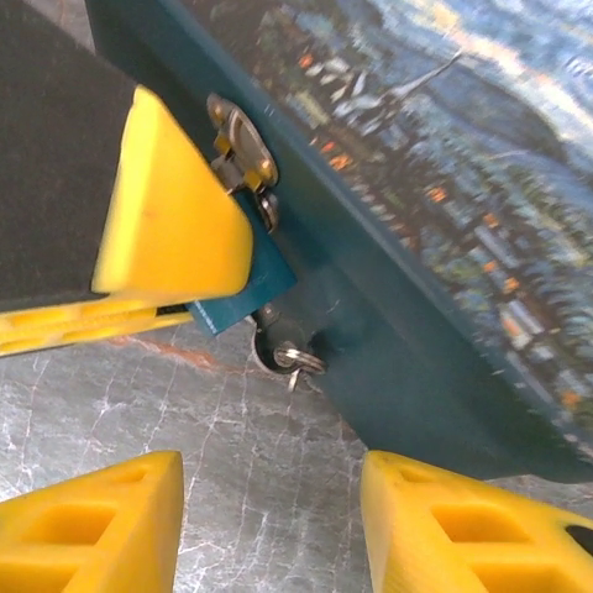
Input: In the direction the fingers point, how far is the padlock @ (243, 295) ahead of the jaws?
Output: Roughly 0.9 in.
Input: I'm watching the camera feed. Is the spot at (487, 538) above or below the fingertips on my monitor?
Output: Below.
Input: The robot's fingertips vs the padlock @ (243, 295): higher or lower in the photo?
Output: Lower.
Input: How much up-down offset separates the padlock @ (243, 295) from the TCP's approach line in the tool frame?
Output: Up by 1.1 in.
